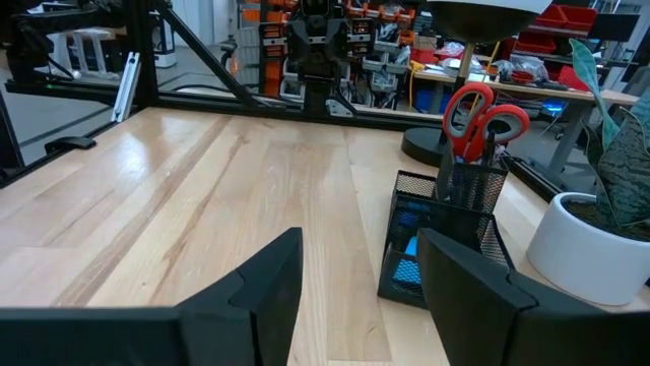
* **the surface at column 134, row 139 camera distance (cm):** 54
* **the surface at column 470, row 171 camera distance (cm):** 35
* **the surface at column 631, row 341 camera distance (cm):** 4
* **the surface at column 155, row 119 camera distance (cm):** 64
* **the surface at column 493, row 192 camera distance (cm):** 35
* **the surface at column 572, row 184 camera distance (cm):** 260
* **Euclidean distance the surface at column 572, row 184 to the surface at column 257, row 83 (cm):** 269
